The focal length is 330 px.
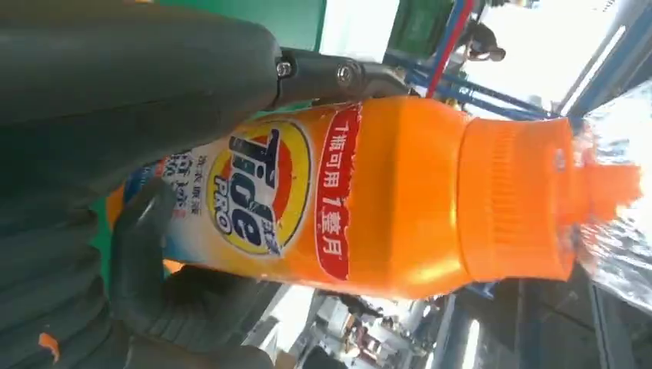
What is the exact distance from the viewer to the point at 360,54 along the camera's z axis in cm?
107.4
